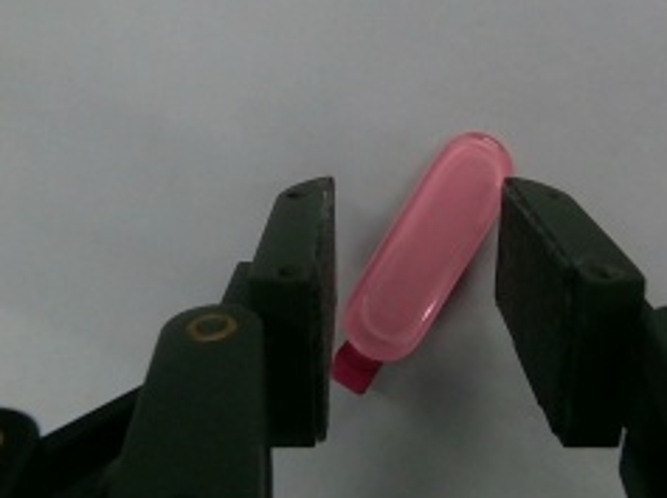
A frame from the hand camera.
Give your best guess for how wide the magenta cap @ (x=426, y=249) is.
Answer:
1.5 centimetres
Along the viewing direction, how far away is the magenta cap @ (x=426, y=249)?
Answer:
11.2 centimetres
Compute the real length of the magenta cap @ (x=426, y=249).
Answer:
5.4 centimetres
